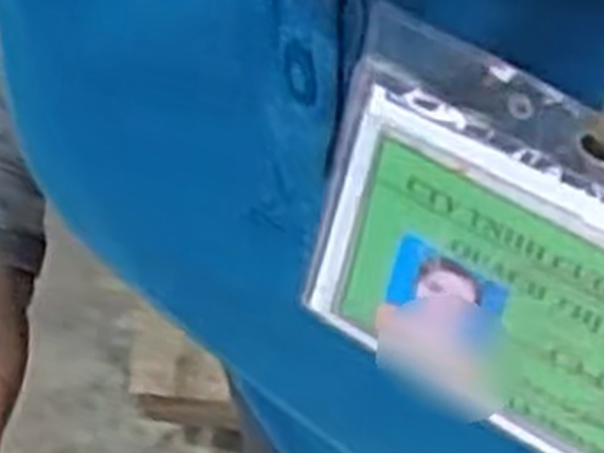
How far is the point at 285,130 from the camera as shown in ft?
0.923

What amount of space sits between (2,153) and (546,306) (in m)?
0.277

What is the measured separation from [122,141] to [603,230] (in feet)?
0.433

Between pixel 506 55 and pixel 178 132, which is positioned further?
pixel 178 132

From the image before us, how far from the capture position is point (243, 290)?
1.023 ft

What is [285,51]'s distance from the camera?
0.890ft

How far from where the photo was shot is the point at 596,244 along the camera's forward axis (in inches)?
9.06

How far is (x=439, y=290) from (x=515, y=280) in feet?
0.058

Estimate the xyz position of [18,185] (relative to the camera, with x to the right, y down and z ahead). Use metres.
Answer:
(-0.101, -0.015, 0.480)

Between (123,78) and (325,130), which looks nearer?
(325,130)

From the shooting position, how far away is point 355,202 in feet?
0.845

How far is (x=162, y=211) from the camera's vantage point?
0.319 metres

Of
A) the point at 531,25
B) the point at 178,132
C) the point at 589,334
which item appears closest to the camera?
the point at 531,25

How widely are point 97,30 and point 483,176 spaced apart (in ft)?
0.384

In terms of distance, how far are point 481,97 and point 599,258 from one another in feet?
0.115

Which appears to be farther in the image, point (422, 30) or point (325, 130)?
point (325, 130)

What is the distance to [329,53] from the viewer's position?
0.850 ft

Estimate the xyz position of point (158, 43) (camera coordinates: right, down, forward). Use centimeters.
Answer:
(-3.2, -4.1, 30.0)

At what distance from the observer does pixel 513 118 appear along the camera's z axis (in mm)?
224

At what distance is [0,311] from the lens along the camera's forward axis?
466 mm

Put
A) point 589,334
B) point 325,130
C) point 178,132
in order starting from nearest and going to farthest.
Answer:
point 589,334, point 325,130, point 178,132

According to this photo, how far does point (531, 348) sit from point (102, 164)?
124mm

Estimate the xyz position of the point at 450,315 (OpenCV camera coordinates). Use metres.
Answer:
(0.029, 0.017, 0.260)
